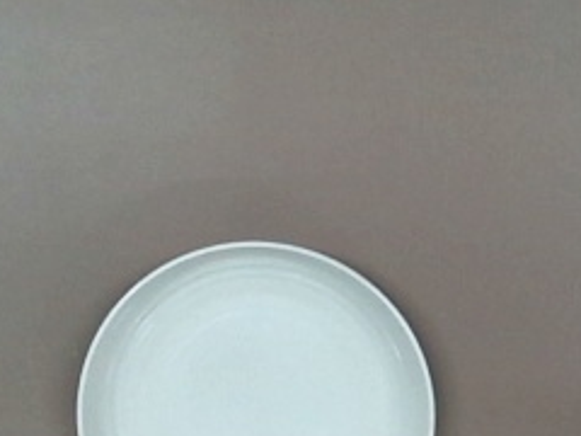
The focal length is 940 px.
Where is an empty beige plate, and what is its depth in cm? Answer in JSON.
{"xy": [255, 415], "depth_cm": 54.0}
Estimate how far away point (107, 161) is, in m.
0.522
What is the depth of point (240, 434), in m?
0.542
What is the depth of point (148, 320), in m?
0.524
